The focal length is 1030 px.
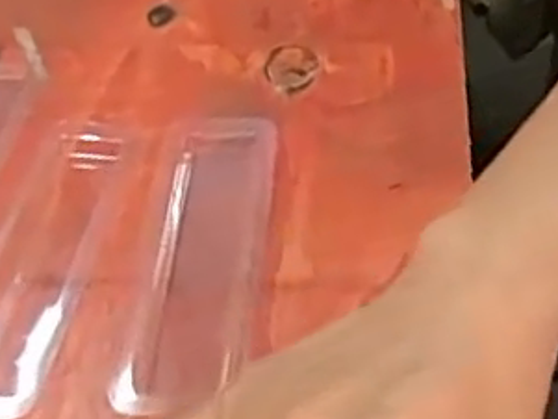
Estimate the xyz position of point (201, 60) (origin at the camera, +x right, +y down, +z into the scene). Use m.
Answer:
(-0.036, -0.068, 0.471)

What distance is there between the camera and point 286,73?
1.506ft

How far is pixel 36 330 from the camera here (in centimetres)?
37.5

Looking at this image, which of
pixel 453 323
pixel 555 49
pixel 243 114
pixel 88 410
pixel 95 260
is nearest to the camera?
pixel 453 323

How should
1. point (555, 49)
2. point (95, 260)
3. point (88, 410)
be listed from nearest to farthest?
point (88, 410) < point (95, 260) < point (555, 49)

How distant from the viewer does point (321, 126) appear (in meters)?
0.431

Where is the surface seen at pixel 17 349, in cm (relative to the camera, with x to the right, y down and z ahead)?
(-9.4, 5.0, 37.2)

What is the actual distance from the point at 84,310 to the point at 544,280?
0.563 ft

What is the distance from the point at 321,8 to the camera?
48.7 cm

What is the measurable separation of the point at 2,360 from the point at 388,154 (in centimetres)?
17.0

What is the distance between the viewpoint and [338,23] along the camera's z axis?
0.479 meters

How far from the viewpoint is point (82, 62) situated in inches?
18.70

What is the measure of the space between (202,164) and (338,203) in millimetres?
59

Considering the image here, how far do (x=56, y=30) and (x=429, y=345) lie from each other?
0.293 m

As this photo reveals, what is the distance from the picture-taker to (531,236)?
29.5 centimetres

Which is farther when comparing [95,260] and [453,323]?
[95,260]

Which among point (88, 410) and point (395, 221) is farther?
point (395, 221)

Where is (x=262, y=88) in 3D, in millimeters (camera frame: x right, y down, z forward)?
(-7, -54, 456)

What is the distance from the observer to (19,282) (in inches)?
15.43

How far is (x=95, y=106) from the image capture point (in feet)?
1.484

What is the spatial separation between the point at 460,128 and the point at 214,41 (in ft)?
0.411

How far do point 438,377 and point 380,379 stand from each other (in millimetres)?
15

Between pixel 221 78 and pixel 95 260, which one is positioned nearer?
pixel 95 260
